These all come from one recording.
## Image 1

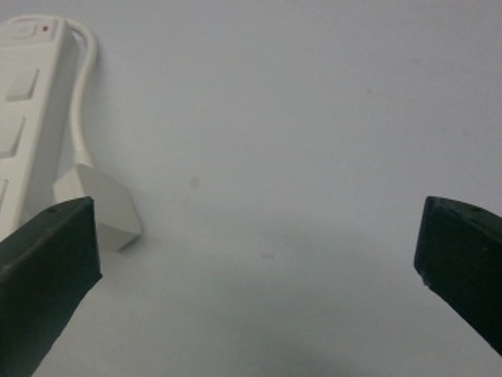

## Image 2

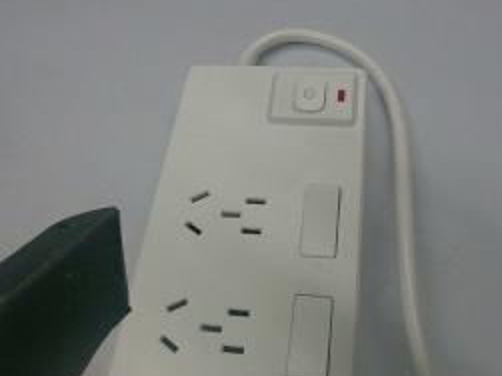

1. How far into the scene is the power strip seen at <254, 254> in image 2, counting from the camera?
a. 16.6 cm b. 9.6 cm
a.
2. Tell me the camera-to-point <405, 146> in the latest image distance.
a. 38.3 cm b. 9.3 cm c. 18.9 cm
c.
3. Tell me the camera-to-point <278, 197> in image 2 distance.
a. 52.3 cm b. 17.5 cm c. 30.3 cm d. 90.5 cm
b.
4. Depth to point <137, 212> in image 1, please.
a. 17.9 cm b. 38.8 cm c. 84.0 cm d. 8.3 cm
a.
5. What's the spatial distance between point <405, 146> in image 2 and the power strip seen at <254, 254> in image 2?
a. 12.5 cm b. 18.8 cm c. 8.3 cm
c.
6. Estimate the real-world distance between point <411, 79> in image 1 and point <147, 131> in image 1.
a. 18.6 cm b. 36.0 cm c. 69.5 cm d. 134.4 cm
a.
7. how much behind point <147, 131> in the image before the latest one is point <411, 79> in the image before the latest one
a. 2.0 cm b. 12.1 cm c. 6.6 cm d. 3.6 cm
d.
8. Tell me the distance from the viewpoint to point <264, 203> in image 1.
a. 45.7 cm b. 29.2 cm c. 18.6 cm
c.
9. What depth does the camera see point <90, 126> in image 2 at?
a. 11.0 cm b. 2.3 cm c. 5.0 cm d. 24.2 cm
d.
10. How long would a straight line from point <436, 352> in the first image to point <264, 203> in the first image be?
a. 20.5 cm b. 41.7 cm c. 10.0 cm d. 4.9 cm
c.
